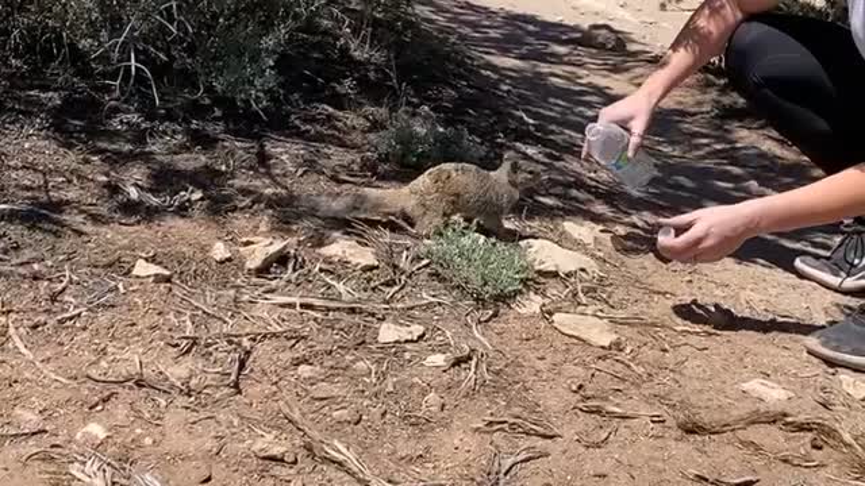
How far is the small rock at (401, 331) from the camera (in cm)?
288.7
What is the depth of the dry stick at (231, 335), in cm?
279.9
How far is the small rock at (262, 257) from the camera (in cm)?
307.4
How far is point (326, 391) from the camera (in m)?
2.68
